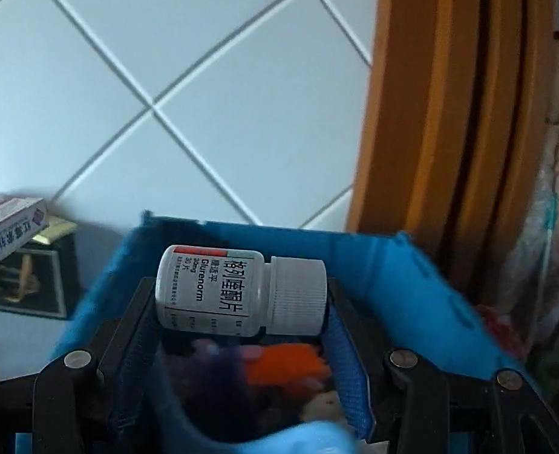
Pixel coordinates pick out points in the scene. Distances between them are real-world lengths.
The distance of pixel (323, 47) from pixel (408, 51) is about 17.8 centimetres.
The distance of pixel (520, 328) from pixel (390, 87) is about 86.1 centimetres.
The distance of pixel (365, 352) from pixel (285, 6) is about 73.7 centimetres.
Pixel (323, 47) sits 70.5 centimetres from the camera.
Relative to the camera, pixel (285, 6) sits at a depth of 65.5 centimetres.
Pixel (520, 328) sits 96.4 centimetres from the camera.
